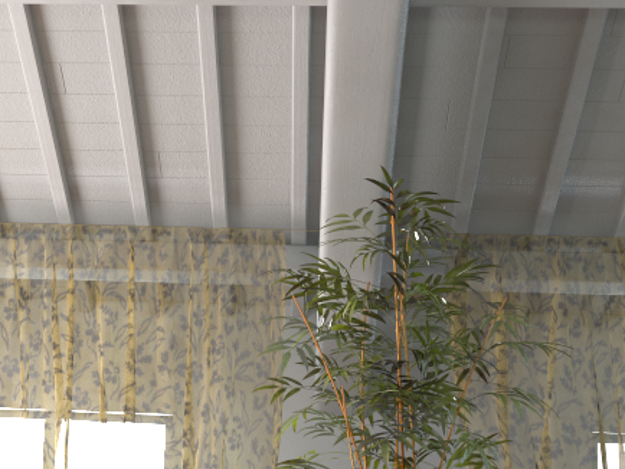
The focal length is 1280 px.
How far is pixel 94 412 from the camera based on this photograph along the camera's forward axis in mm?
14280

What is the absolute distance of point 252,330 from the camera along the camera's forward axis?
1389 centimetres

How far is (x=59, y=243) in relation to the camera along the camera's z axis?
1470 centimetres

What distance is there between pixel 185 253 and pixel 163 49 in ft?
26.9

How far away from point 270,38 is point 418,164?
113cm

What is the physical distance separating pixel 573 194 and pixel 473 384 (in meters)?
6.23

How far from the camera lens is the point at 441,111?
6334 mm

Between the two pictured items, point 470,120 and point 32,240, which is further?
point 32,240

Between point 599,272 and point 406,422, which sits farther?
point 599,272

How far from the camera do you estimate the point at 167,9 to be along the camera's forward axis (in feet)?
19.2

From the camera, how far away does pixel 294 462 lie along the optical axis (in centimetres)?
540

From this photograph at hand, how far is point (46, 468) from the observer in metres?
13.9

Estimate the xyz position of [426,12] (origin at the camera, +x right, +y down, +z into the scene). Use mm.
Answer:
(501, -984, 5846)

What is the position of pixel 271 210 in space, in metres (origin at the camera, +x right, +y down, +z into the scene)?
(-0.22, -0.13, 6.95)

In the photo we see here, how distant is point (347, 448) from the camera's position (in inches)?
294

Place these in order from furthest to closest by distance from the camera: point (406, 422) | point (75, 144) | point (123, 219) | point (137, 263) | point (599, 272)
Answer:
point (137, 263) > point (599, 272) > point (123, 219) > point (75, 144) > point (406, 422)

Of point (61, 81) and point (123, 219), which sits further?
point (123, 219)

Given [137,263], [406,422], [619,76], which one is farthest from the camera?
[137,263]

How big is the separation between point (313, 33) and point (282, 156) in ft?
2.77

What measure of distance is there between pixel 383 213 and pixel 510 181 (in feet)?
4.16

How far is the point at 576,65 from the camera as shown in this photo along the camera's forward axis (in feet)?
19.7

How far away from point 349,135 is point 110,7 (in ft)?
4.01

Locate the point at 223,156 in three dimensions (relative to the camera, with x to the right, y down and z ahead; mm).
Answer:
(-453, -398, 6534)
